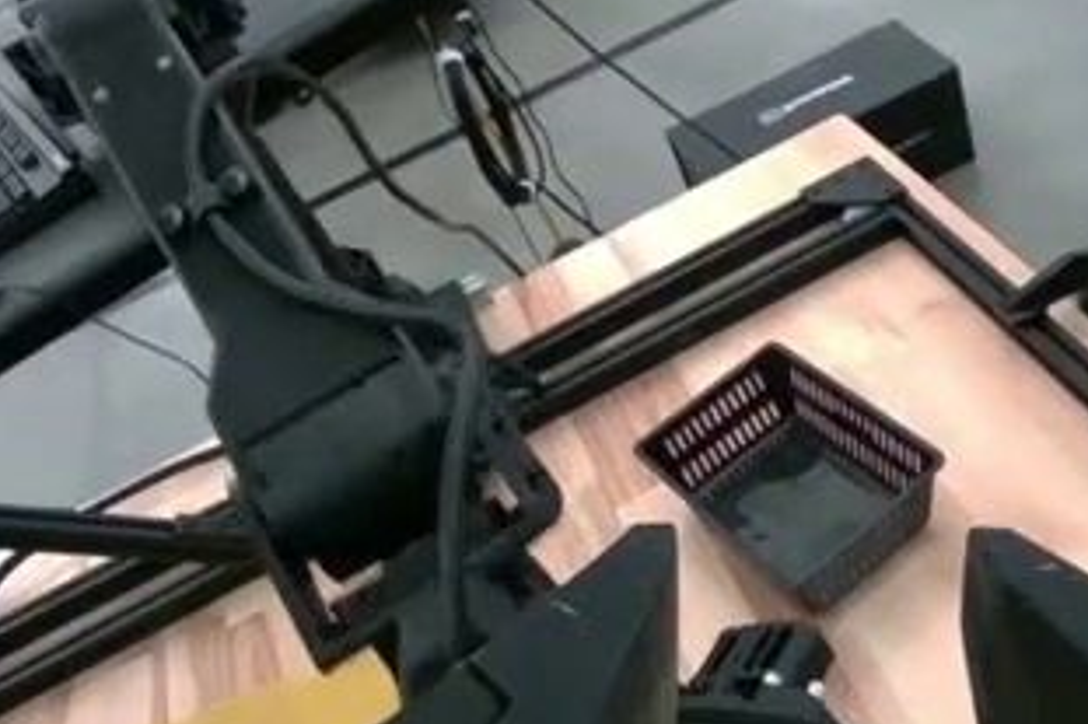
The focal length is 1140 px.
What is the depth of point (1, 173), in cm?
118.1
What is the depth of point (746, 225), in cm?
85.5
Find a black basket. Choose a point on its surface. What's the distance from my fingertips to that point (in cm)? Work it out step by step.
Where the fingertips would meet: pixel (824, 569), depth: about 10.9 cm
Black basket: pixel (795, 466), depth: about 70.0 cm
Forward = object depth - fingertip depth = 70.0 - 10.9 = 59.1 cm
Right of the fingertips: about 4.0 cm
Down from the fingertips: about 3.7 cm
Distance = sqrt(forward^2 + right^2 + down^2) = sqrt(59.1^2 + 4.0^2 + 3.7^2) = 59.4 cm
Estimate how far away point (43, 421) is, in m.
2.558
